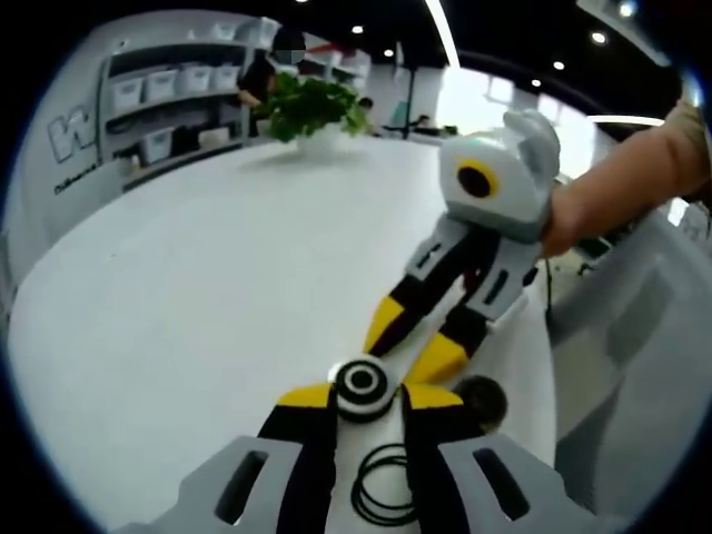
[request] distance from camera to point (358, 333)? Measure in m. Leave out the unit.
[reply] 0.183
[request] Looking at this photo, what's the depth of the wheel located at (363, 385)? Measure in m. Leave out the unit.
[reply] 0.128
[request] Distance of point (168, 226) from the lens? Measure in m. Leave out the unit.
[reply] 0.302
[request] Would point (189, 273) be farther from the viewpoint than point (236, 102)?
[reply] Nope
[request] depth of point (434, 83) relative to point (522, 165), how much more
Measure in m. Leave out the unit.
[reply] 3.391
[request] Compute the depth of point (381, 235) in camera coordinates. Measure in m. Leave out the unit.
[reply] 0.312
